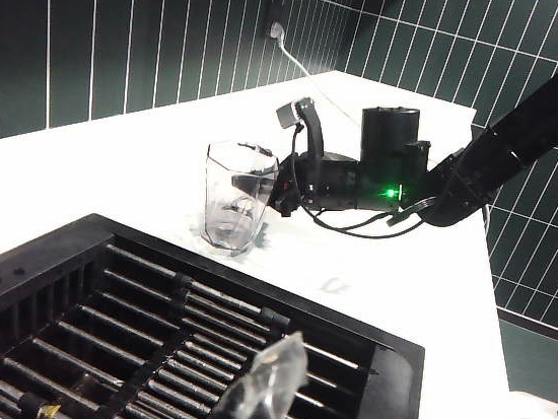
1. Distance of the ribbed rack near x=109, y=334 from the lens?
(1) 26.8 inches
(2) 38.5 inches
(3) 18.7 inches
3
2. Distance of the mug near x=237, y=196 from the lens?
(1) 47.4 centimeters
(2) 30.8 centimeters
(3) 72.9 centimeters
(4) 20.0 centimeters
1
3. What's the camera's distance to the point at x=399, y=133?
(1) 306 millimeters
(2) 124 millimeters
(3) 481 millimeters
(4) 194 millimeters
3
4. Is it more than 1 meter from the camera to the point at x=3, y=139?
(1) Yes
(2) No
2
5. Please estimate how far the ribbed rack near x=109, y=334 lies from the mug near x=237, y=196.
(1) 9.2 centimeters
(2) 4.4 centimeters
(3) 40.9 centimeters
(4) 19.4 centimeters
4
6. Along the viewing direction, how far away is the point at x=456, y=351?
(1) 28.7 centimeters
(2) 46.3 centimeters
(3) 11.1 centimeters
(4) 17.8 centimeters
2
